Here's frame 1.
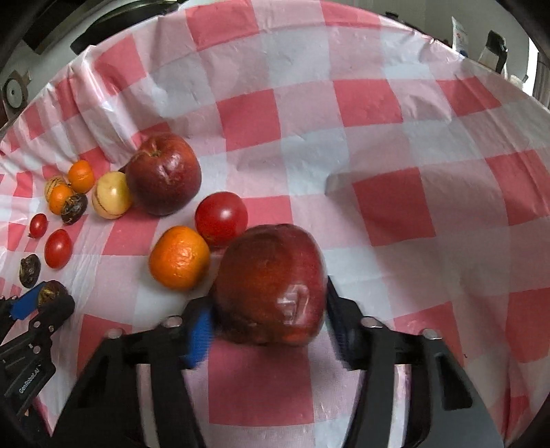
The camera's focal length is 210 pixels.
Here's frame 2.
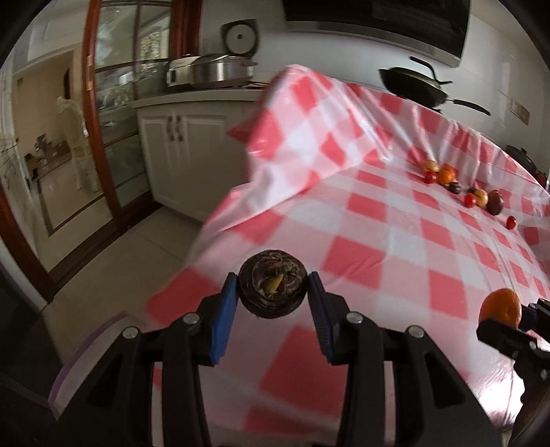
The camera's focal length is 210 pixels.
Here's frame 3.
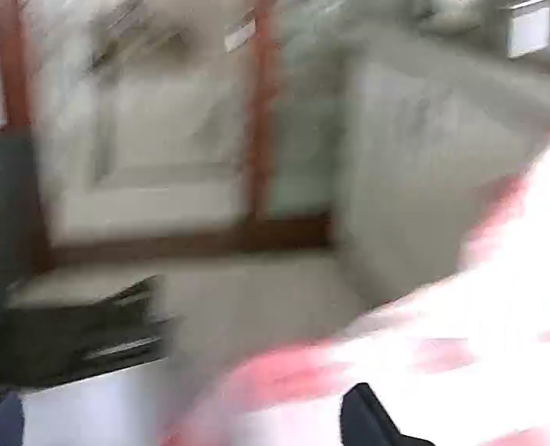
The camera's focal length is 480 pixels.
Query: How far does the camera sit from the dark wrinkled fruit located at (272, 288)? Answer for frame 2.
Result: It's 10.6 centimeters away.
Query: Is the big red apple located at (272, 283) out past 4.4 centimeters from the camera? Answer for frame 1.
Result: Yes
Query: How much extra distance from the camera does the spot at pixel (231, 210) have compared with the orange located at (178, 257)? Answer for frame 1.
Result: Looks like 2.1 centimeters.
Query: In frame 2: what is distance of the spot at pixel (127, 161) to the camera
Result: Roughly 113.6 centimeters.
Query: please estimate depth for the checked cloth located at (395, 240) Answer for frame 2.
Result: About 21.6 centimeters.
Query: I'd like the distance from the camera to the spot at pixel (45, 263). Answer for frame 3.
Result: It's about 155.8 centimeters away.
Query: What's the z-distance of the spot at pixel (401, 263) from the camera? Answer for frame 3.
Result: It's 134.0 centimeters away.
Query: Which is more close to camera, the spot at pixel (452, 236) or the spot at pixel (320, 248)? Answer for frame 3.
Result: The spot at pixel (452, 236), I think.
